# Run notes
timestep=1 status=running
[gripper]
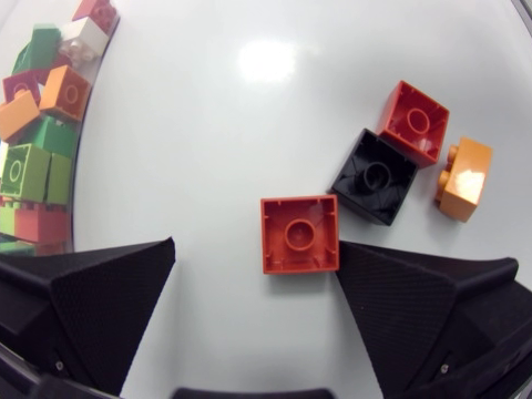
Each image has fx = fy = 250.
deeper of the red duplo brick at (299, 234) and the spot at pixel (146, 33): the spot at pixel (146, 33)
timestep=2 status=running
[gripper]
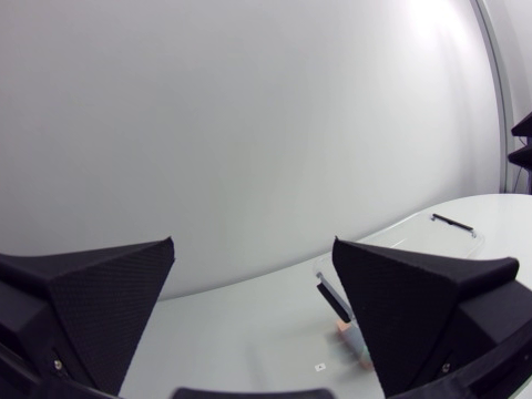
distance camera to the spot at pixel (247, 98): 606 mm
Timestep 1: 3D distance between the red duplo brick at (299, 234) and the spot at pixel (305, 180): 30 mm
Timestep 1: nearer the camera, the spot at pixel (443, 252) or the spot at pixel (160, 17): the spot at pixel (443, 252)
